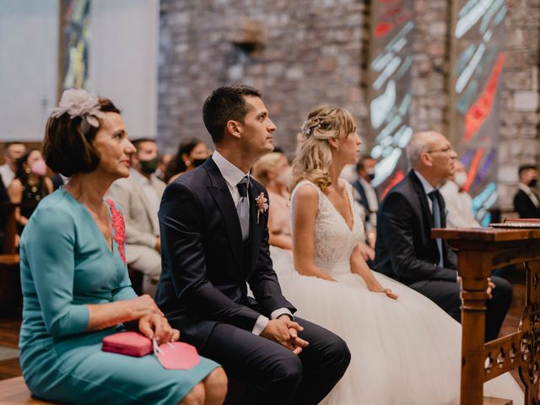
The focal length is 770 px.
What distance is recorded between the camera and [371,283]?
3.92 m

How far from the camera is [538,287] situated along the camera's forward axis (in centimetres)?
344

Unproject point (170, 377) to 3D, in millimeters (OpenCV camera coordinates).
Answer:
(-281, 493, 2180)

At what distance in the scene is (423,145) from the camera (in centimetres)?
448

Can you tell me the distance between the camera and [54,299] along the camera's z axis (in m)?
2.20

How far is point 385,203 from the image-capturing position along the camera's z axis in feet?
14.2

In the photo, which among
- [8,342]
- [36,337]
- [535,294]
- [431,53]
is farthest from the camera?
[431,53]

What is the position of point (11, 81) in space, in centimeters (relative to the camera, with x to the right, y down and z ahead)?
(-456, -213, 1366)

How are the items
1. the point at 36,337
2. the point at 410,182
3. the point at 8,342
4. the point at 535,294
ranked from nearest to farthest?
1. the point at 36,337
2. the point at 535,294
3. the point at 410,182
4. the point at 8,342

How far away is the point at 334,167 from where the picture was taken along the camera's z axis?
3922mm

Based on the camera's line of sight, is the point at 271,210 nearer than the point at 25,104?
Yes

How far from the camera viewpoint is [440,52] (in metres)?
10.4

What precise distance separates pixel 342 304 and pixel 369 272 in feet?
1.78

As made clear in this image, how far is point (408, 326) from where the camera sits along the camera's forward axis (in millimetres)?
3537

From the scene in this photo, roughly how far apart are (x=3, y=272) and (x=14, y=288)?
0.17 metres

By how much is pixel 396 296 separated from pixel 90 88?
32.9 feet

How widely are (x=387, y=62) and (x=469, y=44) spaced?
45.3 inches

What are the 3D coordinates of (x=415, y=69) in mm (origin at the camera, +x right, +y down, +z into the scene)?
(1986, -1814, 10570)

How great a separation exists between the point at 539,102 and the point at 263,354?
319 inches

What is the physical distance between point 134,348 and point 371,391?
140 centimetres

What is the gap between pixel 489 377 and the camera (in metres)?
2.98

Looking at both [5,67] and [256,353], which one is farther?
[5,67]
